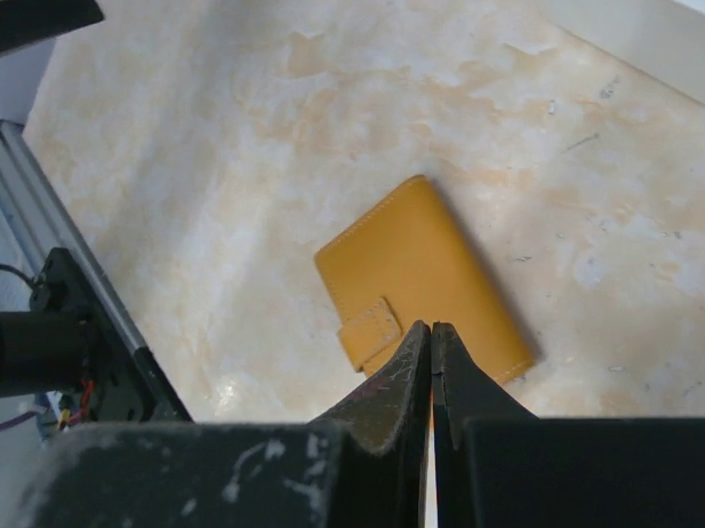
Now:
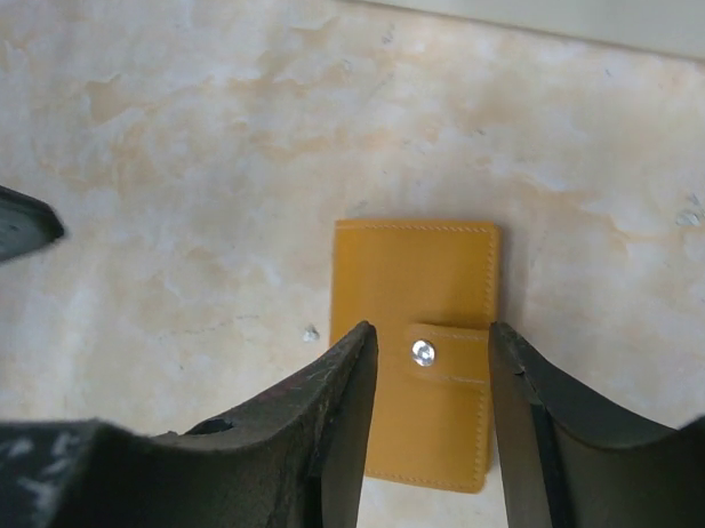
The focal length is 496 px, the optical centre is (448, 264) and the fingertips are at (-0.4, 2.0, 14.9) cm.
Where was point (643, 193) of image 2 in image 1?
out of view
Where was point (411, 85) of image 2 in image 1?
[617, 153]
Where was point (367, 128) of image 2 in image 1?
[554, 182]
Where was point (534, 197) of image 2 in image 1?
out of view
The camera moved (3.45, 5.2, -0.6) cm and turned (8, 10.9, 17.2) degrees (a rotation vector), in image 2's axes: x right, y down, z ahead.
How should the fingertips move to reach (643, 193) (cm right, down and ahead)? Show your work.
Same point in image 1: out of view, so can't triangulate
Estimated depth ≈ 18.8 cm
Right of the camera = (x - centre x) · depth / focal length = (643 - 448) · 18.8 / 496 = 7.4 cm
Down from the camera = (y - centre y) · depth / focal length = (193 - 264) · 18.8 / 496 = -2.7 cm
From the fingertips = (right, down, depth) - fingertips = (7.4, -2.7, 18.8) - (-0.4, 2.0, 14.9) = (7.8, -4.7, 3.9) cm
Between the fingers? no
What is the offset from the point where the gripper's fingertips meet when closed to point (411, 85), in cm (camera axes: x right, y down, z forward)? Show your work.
Same point in image 1: (617, 153)
Lens distortion: small
With the camera's turn undone = (617, 153) rotated by (-8, -10.9, -17.2) degrees = (488, 198)
Parallax in y = 198 - 85 = 113 px
Pixels from centre = 198 - 264 = -66 px
Depth = (focal length · move down - pixels from centre · move ahead) / parallax = (496 · 5.2 - (-66) · (-0.6)) / 113 = (2579.2 - 39.6) / 113 = 2539.6 / 113 = 22.5 cm
Right of the camera = (x - centre x) · depth / focal length = (411 - 448) · 22.5 / 496 = -1.7 cm
Down from the camera = (y - centre y) · depth / focal length = (85 - 264) · 22.5 / 496 = -8.1 cm
From the fingertips = (right, down, depth) - fingertips = (-1.7, -8.1, 22.5) - (-0.4, 2.0, 14.9) = (-1.3, -10.1, 7.6) cm
Between the fingers? no
